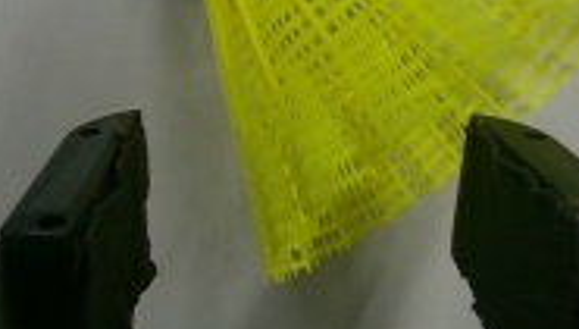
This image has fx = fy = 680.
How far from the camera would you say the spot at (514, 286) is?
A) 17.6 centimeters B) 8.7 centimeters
B
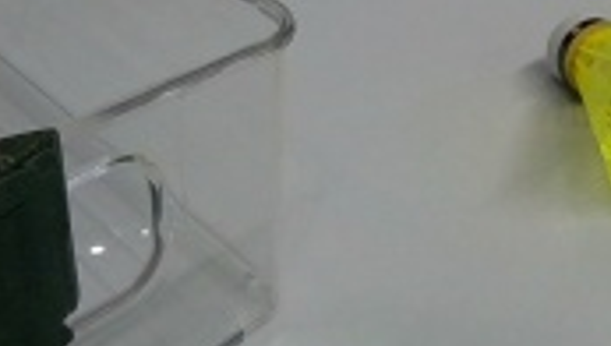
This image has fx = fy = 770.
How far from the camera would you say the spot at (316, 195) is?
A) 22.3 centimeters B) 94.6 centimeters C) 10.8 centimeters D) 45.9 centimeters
A
